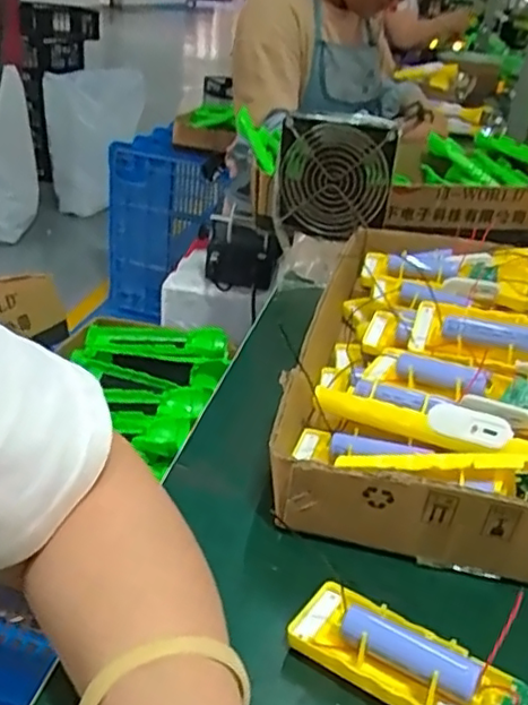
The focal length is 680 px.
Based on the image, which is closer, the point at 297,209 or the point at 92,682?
the point at 92,682

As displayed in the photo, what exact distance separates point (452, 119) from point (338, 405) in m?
1.327

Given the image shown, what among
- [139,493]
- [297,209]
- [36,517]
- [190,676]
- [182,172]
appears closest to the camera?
[190,676]

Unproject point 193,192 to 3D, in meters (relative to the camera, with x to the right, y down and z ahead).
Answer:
(-0.198, -0.450, 1.927)

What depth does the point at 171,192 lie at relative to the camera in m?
1.973

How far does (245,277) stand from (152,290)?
110.1 centimetres

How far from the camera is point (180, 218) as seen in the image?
1.974 m

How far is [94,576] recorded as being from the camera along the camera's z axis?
256 mm

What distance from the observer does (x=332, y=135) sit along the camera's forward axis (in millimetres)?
711

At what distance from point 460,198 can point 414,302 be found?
322 mm

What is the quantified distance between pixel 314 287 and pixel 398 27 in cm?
206.5

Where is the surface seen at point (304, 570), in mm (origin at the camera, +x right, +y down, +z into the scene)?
(23, 125, 388)

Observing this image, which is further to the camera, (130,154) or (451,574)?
(130,154)

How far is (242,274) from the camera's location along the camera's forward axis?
3.630 ft

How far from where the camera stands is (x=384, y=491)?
36.8 centimetres

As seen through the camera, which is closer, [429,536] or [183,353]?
[429,536]

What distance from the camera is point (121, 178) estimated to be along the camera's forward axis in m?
2.011

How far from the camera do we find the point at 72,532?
0.273 m

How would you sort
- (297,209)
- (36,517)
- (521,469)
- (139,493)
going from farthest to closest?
1. (297,209)
2. (521,469)
3. (139,493)
4. (36,517)

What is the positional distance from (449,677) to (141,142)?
6.444ft

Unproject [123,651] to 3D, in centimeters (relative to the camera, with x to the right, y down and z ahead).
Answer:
(-4.9, 10.5, 23.7)

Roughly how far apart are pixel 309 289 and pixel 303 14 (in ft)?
2.109

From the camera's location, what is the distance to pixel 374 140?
2.256 ft
